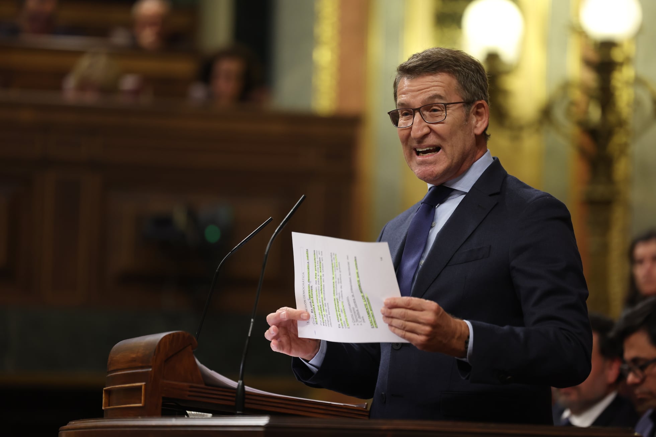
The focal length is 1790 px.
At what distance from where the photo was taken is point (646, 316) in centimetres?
577

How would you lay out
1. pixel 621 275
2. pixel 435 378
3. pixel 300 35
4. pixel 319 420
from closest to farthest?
pixel 319 420
pixel 435 378
pixel 621 275
pixel 300 35

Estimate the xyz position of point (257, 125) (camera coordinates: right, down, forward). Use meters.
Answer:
(-0.43, -0.57, 10.84)

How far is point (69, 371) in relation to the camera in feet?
32.2

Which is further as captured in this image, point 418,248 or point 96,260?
point 96,260

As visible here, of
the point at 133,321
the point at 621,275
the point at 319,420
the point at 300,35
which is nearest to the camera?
the point at 319,420

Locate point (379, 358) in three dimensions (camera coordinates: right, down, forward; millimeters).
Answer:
(121, 333, 4238)

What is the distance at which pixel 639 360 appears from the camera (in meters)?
5.70

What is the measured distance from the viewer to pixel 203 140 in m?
10.8

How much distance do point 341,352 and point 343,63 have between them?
9.40 meters

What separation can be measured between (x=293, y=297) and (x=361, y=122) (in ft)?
4.47

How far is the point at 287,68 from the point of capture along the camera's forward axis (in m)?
15.9

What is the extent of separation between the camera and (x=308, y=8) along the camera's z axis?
14594 mm

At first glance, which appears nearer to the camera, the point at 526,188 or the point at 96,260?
the point at 526,188

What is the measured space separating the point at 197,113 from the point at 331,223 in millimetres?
1055

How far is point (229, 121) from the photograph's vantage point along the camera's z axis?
426 inches

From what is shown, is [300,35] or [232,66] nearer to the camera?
[232,66]

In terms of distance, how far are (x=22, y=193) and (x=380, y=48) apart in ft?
12.2

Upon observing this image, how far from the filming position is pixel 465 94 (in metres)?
4.03

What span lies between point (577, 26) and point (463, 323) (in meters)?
7.67

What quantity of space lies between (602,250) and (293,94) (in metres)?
5.62

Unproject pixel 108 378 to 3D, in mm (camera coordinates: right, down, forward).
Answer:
(-440, 321, 3586)

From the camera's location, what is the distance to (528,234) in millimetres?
3635
